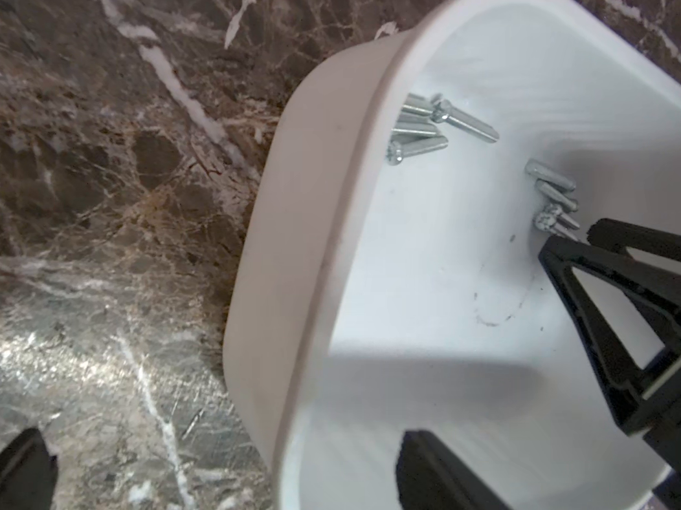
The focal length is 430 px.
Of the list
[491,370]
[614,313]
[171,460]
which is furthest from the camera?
[491,370]

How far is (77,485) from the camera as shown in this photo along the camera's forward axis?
14.3 centimetres

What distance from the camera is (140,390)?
148 mm

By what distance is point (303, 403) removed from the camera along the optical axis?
0.331ft

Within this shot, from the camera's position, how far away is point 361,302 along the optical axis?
20.1cm

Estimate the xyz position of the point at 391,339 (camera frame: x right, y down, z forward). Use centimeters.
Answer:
(2.1, 3.6, 22.0)

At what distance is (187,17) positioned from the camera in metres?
0.123

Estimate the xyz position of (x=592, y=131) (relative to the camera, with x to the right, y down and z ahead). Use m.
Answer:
(0.108, -0.053, 0.225)

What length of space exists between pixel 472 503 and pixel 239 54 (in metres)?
0.127

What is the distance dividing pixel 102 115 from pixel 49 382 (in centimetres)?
8.3

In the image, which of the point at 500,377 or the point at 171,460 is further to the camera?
the point at 500,377

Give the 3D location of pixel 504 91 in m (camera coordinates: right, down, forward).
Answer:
(0.063, -0.063, 0.192)

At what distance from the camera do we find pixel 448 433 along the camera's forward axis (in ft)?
0.746

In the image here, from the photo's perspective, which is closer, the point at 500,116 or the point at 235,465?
the point at 235,465

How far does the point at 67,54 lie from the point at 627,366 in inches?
9.80

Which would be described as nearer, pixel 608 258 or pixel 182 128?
pixel 182 128

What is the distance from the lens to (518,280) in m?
0.270

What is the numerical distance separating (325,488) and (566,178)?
19.8 centimetres

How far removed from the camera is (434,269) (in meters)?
0.224

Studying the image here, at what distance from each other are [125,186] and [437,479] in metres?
0.108

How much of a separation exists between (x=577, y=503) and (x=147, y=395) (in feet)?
0.600

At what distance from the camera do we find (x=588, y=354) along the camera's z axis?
23.6 centimetres

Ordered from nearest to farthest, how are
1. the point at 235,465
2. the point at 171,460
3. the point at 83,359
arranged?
the point at 83,359 < the point at 171,460 < the point at 235,465
